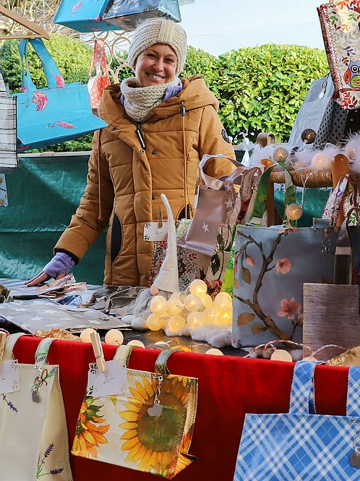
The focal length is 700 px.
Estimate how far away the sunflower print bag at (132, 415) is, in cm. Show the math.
Edge pixels: (130, 347), (130, 469)
Real span ≈ 20.7 cm
Span in pixels = 469 - 347 = 122 px
Depth = focal length · real span / span in pixels = 700 · 20.7 / 122 = 118.8 cm
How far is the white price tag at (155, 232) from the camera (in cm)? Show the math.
Edge pixels: (143, 231), (167, 231)
Real span ≈ 6.9 cm
Span in pixels = 167 - 143 = 24 px
Depth = focal length · real span / span in pixels = 700 · 6.9 / 24 = 201.2 cm
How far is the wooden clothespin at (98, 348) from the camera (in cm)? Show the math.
Edge pixels: (93, 330), (103, 372)
Real span ≈ 7.7 cm
Span in pixels = √((103 - 93)² + (372 - 330)²) = 43 px
Depth = focal length · real span / span in pixels = 700 · 7.7 / 43 = 125.3 cm
